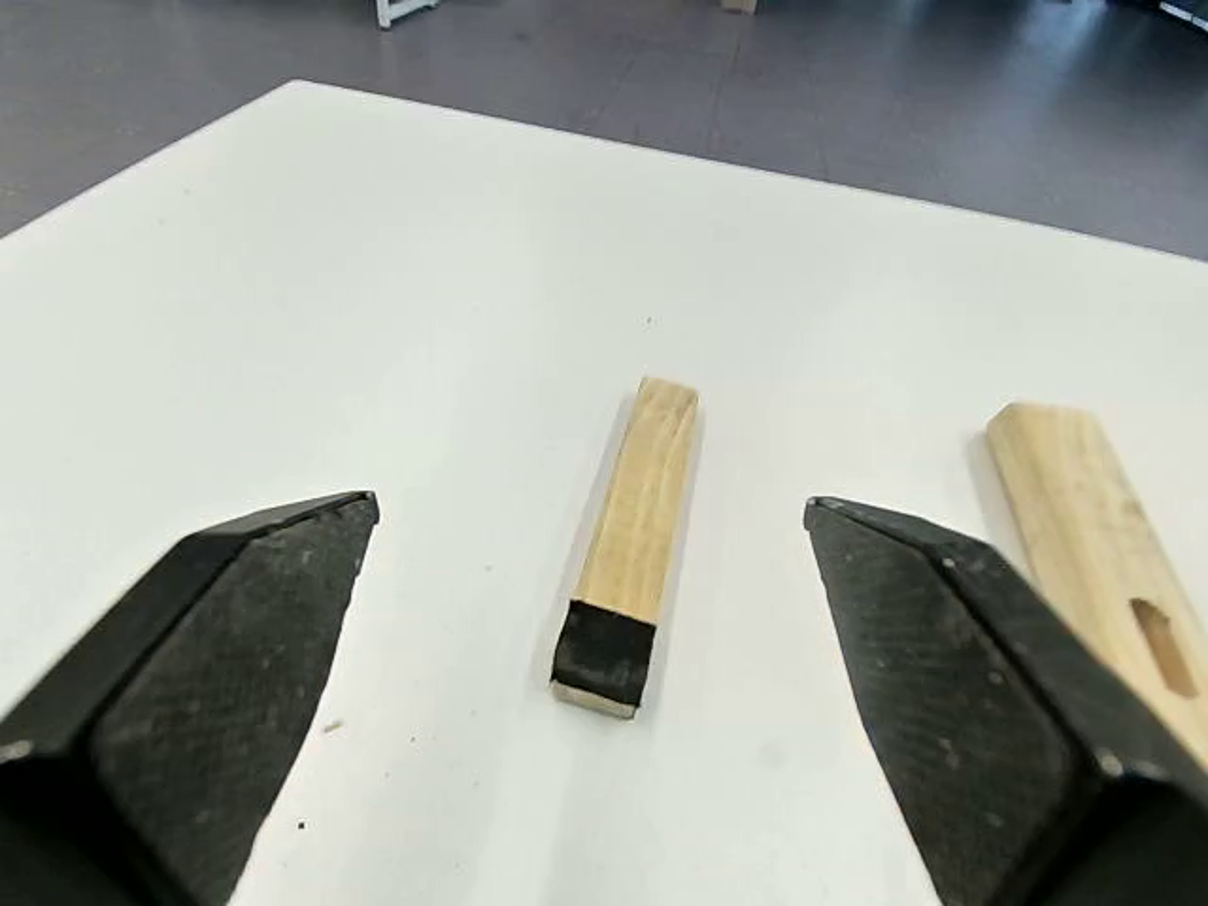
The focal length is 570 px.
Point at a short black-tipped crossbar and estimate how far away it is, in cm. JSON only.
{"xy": [631, 540], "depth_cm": 17.0}
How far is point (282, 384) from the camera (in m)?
0.214
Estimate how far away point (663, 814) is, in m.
0.136
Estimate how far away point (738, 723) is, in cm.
15.2
